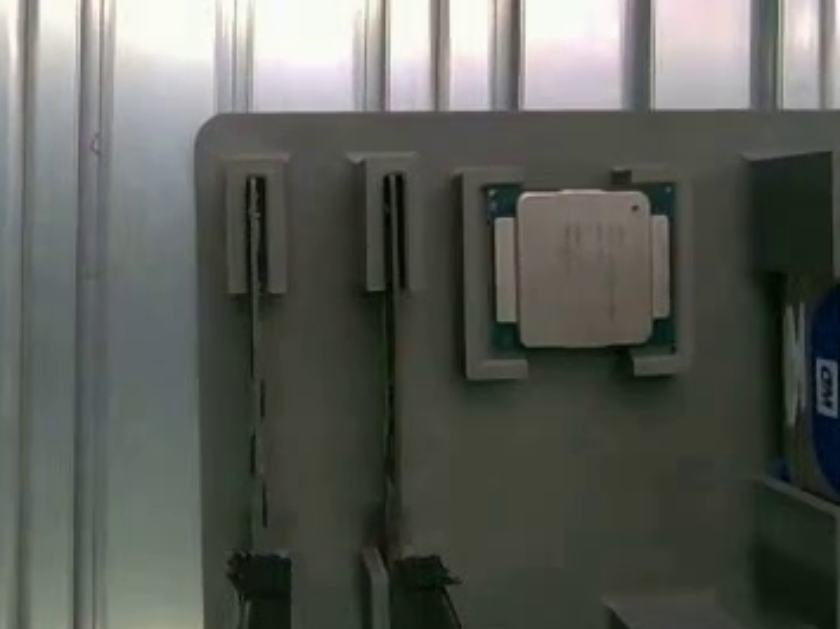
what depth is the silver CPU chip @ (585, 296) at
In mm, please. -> Its depth is about 254 millimeters.
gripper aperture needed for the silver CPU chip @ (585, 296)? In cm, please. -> 3.7 centimeters, roughly.
